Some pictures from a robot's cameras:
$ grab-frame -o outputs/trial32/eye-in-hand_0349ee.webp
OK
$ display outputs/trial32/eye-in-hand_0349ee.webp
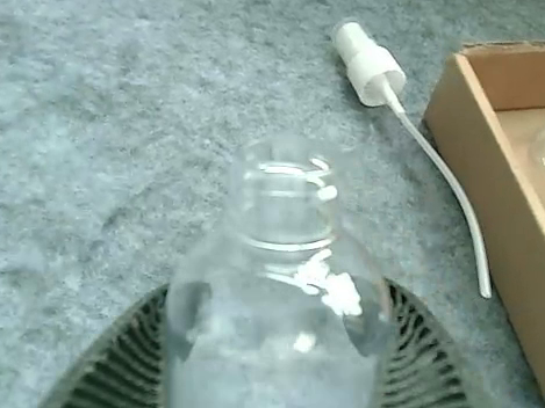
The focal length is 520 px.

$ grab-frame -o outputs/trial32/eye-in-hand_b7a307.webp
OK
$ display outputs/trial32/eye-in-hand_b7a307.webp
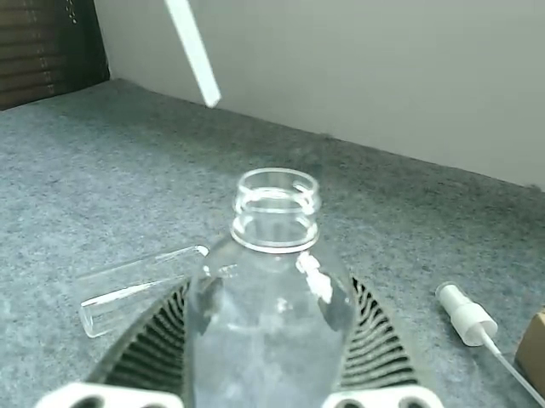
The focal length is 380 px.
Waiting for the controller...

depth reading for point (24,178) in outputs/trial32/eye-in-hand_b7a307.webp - 42.7 centimeters
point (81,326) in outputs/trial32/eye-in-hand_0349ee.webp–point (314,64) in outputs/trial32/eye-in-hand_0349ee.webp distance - 15.9 centimeters
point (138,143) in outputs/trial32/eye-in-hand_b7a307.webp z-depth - 50.8 centimeters
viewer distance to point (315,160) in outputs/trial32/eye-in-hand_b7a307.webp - 47.0 centimeters
